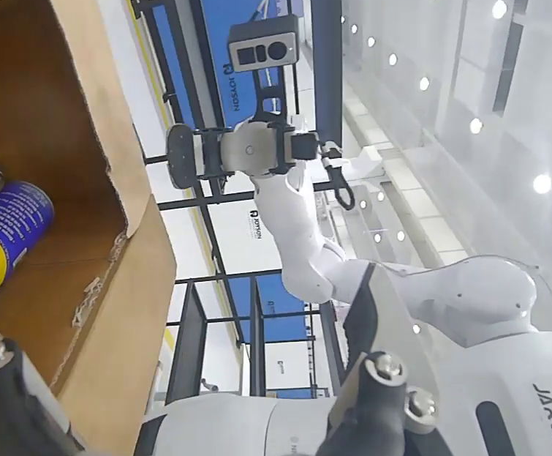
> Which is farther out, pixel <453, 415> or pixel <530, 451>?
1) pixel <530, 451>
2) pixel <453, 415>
2
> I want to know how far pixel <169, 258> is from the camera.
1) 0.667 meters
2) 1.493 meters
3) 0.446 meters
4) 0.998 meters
3
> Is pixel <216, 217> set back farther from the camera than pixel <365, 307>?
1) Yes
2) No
1
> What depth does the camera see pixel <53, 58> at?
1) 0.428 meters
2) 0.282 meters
2
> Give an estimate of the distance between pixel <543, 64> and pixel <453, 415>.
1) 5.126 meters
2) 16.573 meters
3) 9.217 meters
1
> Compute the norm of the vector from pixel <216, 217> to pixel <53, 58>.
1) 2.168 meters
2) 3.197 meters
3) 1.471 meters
2
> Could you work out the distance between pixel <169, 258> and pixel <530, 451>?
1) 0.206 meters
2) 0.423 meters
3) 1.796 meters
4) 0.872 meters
2
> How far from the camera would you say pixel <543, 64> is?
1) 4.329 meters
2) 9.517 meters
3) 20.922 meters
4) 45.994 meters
1
